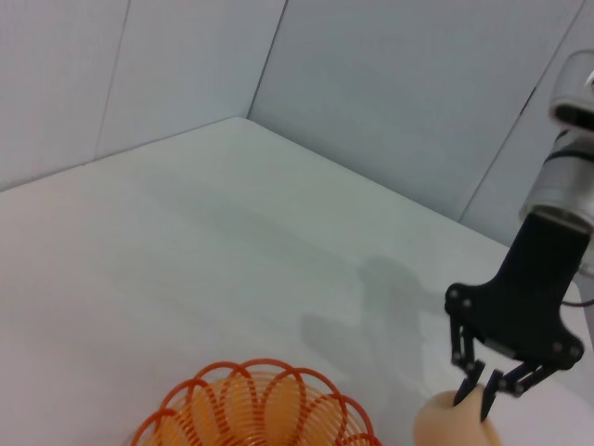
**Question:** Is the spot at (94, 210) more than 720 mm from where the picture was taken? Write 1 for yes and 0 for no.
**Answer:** 0

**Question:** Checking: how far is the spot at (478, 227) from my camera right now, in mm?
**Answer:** 882 mm

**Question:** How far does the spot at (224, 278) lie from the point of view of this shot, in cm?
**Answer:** 53.0 cm

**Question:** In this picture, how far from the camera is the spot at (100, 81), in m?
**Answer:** 0.551 m

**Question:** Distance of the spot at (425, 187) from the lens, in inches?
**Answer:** 35.0 in

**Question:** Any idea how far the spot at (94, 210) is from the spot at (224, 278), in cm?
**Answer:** 14.0 cm

